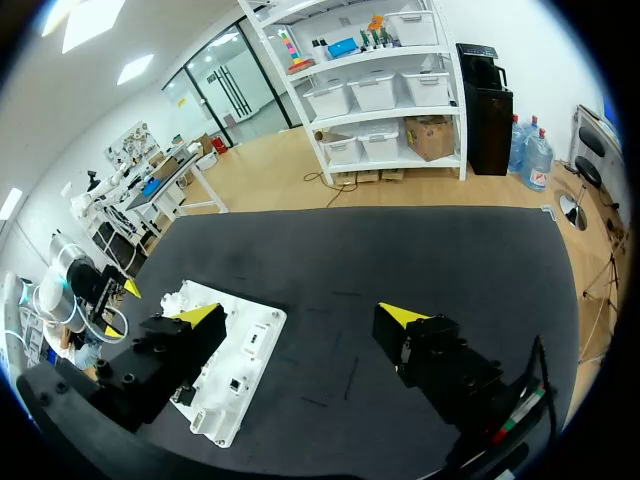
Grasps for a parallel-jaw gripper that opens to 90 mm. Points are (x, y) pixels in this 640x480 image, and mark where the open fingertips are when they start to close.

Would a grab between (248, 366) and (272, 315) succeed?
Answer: Yes

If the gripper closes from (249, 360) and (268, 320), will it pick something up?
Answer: Yes

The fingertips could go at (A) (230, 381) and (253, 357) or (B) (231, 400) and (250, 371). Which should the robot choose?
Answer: B

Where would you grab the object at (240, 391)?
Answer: [[238, 401], [241, 373]]

